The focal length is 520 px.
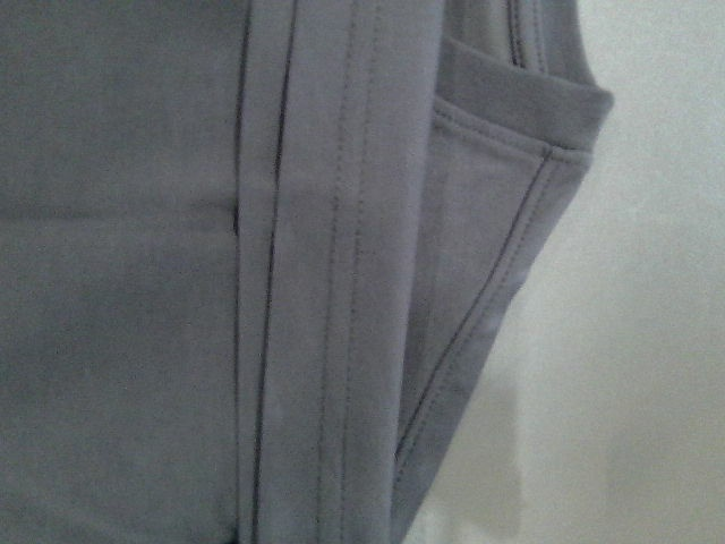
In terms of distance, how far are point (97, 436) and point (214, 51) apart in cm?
10.5

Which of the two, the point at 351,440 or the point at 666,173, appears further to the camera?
the point at 666,173

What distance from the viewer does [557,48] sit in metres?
0.15

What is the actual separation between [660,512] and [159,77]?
0.666 feet

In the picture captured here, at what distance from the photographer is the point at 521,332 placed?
157 millimetres

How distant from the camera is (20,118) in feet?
0.41

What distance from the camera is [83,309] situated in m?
0.13

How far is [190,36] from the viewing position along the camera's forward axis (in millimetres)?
135

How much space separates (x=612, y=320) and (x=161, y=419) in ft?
0.45

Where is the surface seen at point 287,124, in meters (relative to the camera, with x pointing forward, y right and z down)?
(0.141, -0.021, -0.039)

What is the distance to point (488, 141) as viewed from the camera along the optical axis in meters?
0.15

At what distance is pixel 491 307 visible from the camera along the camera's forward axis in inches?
5.97

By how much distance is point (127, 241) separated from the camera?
13.2 cm

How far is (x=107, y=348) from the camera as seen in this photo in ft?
0.44

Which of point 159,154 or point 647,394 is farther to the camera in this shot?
point 647,394

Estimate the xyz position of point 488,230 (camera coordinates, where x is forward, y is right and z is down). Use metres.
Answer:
(0.154, 0.037, -0.012)

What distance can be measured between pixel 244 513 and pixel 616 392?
0.12 meters

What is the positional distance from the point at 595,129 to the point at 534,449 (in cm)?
9.8

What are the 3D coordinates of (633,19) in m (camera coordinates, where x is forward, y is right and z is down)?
(0.162, 0.084, -0.078)

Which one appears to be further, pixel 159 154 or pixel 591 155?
pixel 591 155

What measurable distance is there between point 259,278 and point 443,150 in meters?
0.07
